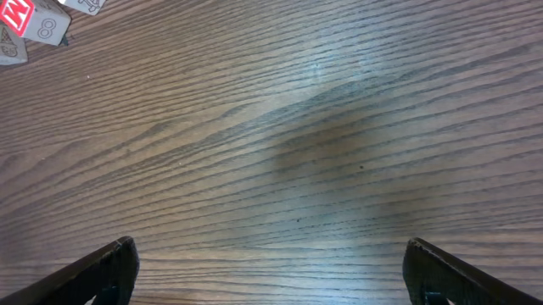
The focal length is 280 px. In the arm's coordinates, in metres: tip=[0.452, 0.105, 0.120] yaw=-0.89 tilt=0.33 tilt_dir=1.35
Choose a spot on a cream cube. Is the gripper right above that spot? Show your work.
Cream cube: at (15, 54)
Going straight down, the gripper lands at: (303, 169)
Offset right in the image ≈ -0.271 m
Offset up in the image ≈ 0.096 m
Image right, in the arm's axes = (cos(yaw), sin(yaw)) = (cos(-0.89), sin(-0.89)) = (0.629, -0.777)
Image up, in the arm's axes = (-sin(yaw), cos(yaw)) = (0.777, 0.629)
Move = offset right × image right + offset up × image up = -0.271 × (0.629, -0.777) + 0.096 × (0.777, 0.629) = (-0.096, 0.271) m
Goal = tip + move = (0.452, 0.105) + (-0.096, 0.271) = (0.356, 0.376) m
Distance to move = √((-0.096)² + 0.271²) = 0.288 m
Lined up (within 0.02 m)? 0.288 ≥ 0.02, so no
